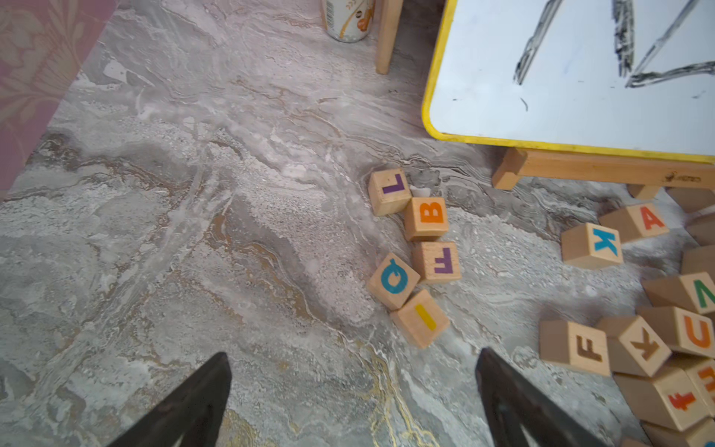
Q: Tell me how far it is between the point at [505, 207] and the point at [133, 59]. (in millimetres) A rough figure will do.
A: 442 mm
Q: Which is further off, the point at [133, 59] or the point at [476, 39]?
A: the point at [133, 59]
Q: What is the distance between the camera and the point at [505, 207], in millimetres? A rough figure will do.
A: 256 mm
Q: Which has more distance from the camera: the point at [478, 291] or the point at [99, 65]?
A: the point at [99, 65]
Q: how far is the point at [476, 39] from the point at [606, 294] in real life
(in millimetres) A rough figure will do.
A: 244 mm
